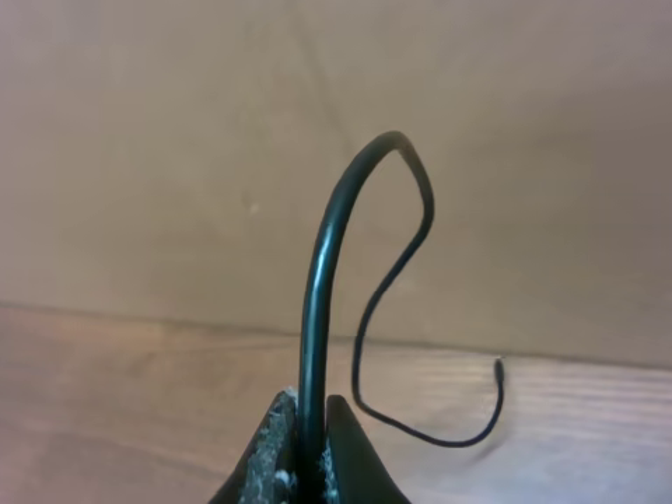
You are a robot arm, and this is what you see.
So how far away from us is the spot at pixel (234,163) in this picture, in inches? Approximately 12.9 in.
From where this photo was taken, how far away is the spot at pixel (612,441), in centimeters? Approximately 37.3 cm.
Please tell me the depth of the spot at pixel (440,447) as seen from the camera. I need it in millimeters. Approximately 415 mm.
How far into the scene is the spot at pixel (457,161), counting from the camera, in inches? Approximately 10.7 in.
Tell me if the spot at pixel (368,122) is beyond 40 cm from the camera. No.
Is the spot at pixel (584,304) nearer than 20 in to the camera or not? Yes.
